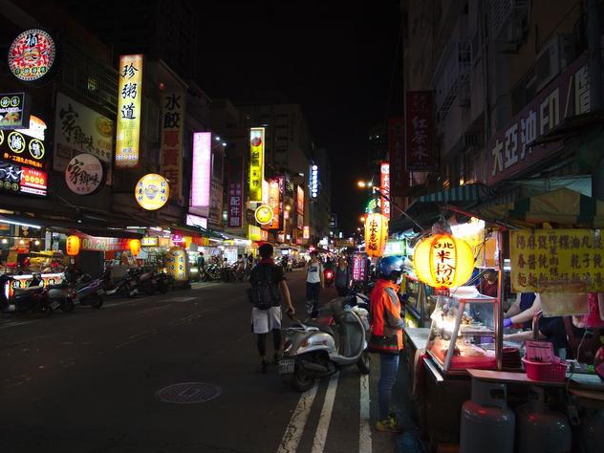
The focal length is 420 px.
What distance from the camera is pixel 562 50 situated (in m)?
8.32

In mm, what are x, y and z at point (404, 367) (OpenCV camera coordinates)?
(2075, 2848, 8420)

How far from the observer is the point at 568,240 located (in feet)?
12.6

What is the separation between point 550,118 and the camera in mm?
7507

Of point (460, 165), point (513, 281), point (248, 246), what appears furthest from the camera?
point (248, 246)

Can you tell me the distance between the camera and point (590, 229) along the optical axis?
3827mm

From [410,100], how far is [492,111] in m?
5.89

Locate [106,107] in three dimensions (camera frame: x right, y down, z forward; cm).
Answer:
(-1047, -636, 2314)

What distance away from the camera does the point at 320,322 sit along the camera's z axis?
25.1 feet

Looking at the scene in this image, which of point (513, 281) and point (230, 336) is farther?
point (230, 336)

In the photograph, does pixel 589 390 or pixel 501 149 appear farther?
pixel 501 149

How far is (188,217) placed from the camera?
108 feet

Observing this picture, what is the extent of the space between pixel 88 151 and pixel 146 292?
7580 mm

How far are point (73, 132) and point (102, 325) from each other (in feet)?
40.3

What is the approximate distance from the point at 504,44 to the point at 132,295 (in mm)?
17434

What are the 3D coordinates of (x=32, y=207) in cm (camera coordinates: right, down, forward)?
(-1084, -74, 1732)

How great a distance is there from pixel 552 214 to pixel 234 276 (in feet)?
97.4

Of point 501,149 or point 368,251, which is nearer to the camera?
point 501,149

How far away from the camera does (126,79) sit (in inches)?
897

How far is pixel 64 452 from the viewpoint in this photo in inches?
172

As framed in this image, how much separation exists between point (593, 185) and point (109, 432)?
6.53 metres

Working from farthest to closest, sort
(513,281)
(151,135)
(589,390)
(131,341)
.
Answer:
(151,135), (131,341), (513,281), (589,390)

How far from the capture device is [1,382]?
262 inches
